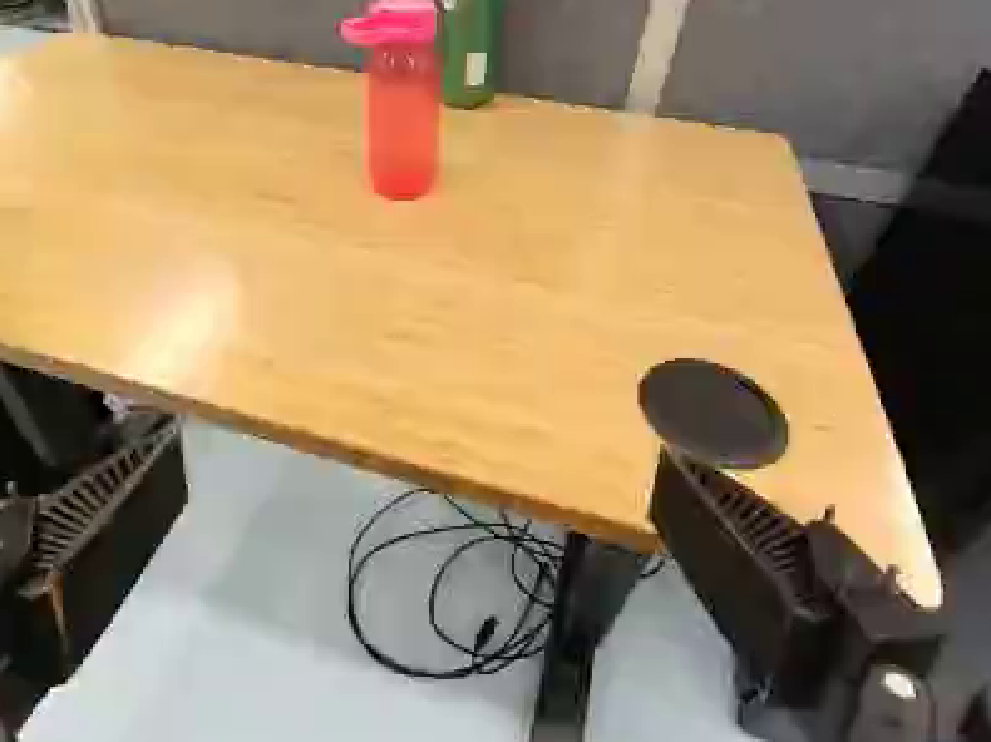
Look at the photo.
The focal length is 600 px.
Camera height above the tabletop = 30 centimeters.
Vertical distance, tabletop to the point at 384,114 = 8 centimeters.
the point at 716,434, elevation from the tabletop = 0 centimeters.
